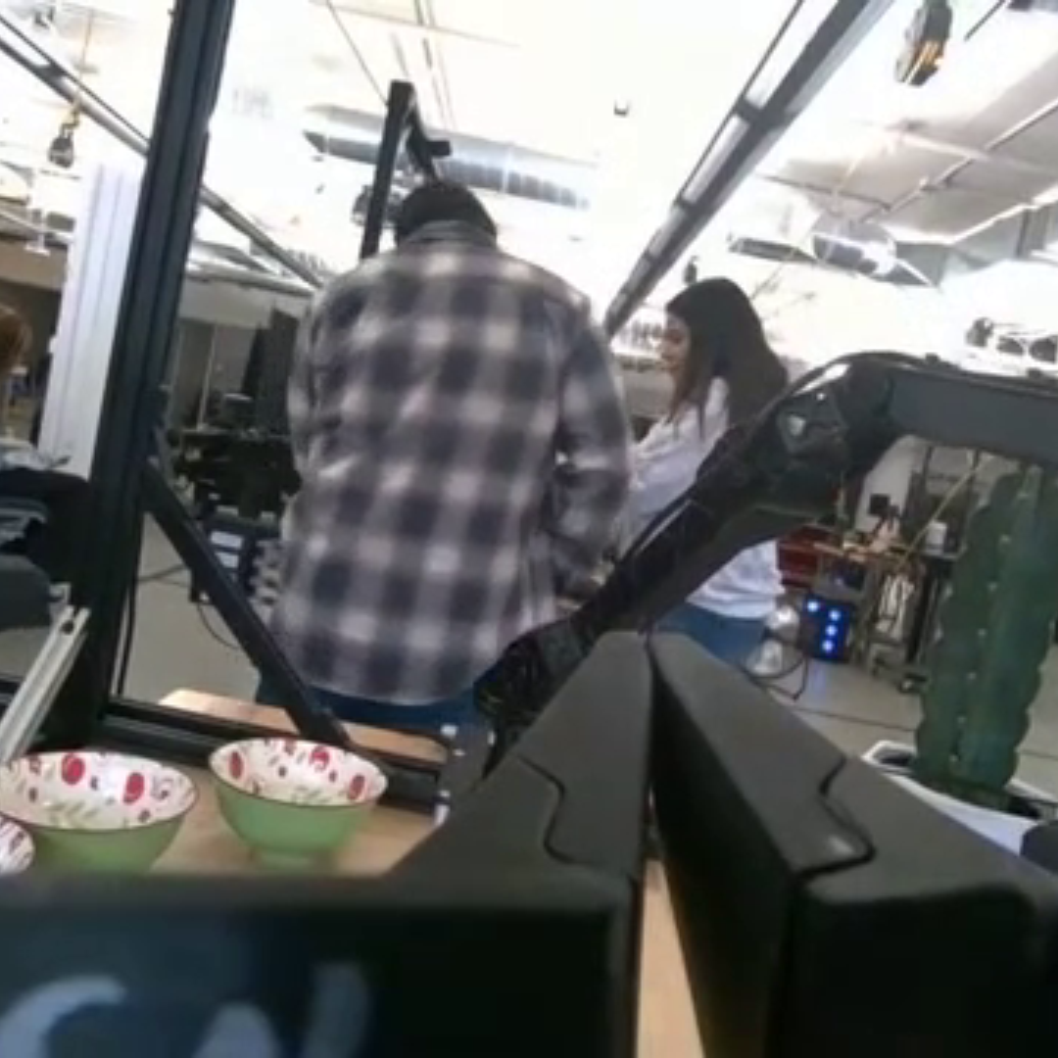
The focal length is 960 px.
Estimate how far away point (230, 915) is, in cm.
3.4
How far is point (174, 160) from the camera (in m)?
0.657
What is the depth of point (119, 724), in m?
0.693
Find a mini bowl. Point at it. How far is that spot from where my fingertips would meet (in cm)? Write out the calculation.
Where the fingertips would meet: pixel (635, 681), depth ≈ 10.9 cm
Mini bowl: pixel (271, 768), depth ≈ 61.0 cm
Forward = object depth − fingertip depth = 61.0 − 10.9 = 50.1 cm
Right of the fingertips ≈ -18.4 cm
Down from the fingertips ≈ 14.2 cm
Straight-line distance = √(forward² + right² + down²) = √(50.1² + (-18.4)² + 14.2²) = 55.2 cm
